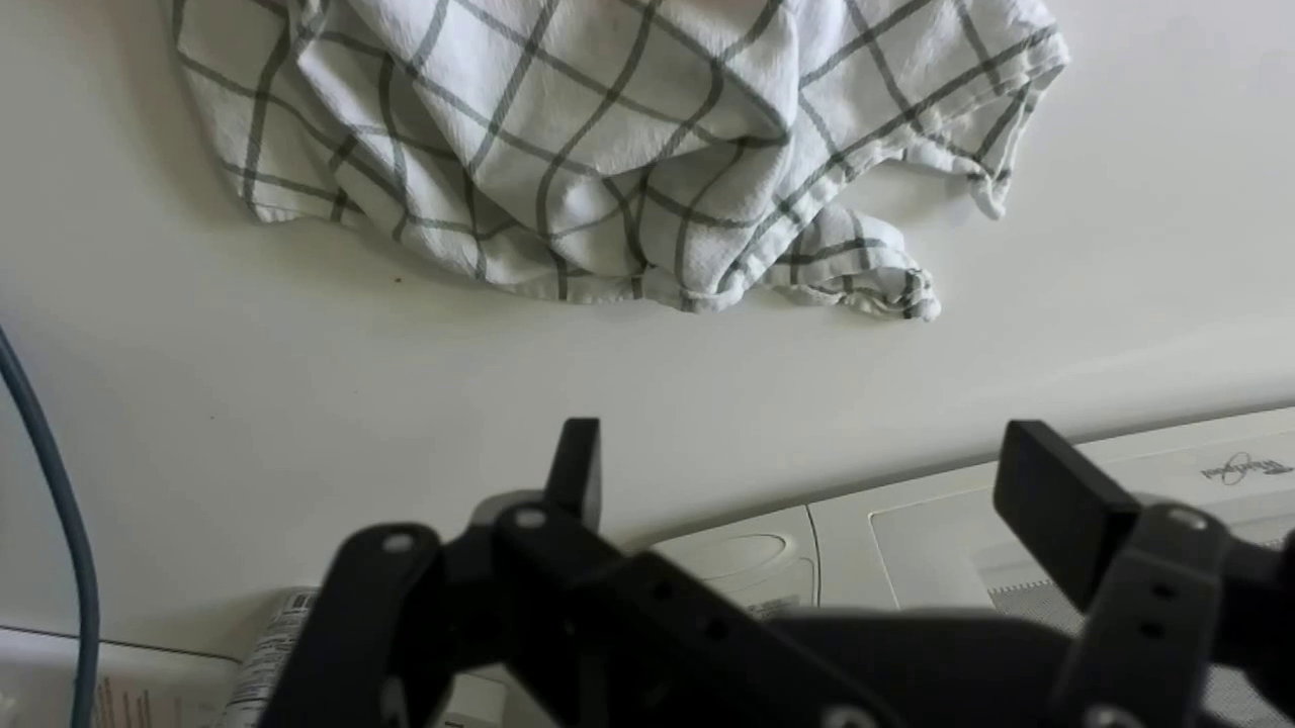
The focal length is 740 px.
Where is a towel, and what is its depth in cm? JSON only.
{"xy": [604, 148], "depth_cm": 29.3}
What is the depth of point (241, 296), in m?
0.370
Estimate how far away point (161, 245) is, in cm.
35.5
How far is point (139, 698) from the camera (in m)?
0.498
